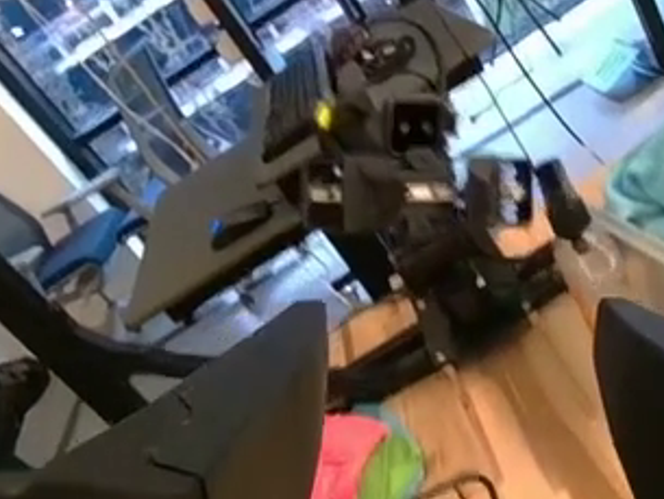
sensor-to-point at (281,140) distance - 1.23 m
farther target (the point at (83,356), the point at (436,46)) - the point at (436,46)
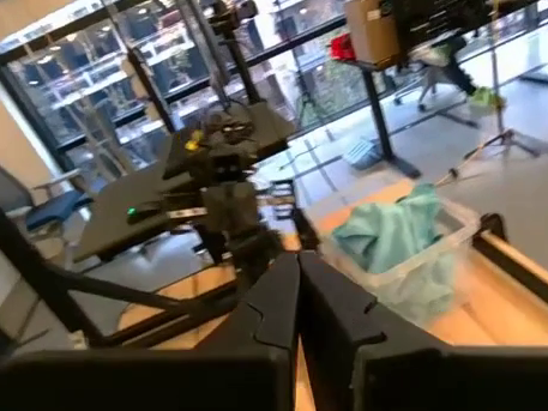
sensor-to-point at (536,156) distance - 2.30 m
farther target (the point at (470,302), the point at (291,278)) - the point at (470,302)
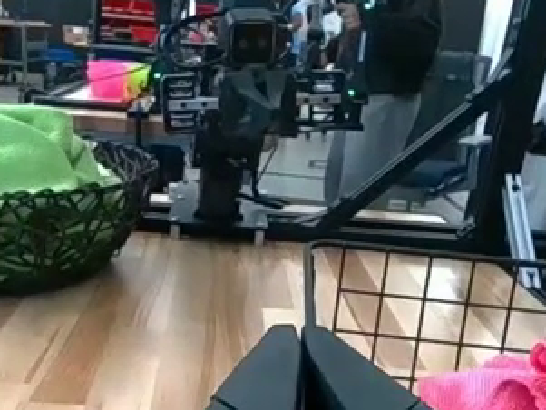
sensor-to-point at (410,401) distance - 0.07 m
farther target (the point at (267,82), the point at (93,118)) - the point at (93,118)
